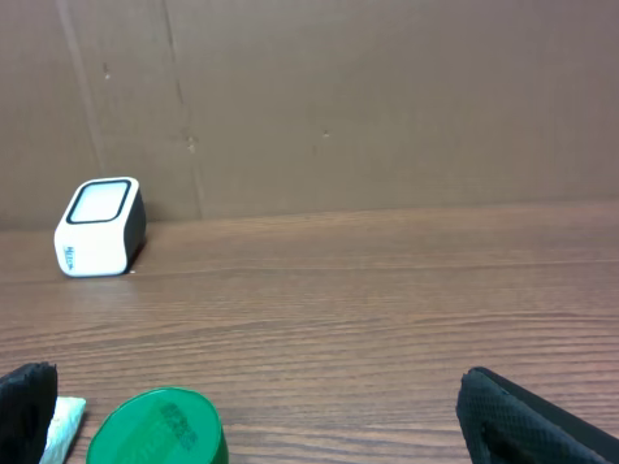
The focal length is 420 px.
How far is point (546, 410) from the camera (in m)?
0.071
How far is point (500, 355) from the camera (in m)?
0.336
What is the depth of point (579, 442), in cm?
6.1
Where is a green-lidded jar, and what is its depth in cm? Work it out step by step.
Position in the image: (160, 433)
Opposite edges: (102, 427), (221, 427)
Span in pixels = 221 − 102 = 119 px
Physical span ≈ 6.2 cm
Depth = focal length × physical span / span in pixels = 420 × 6.2 / 119 = 21.9 cm
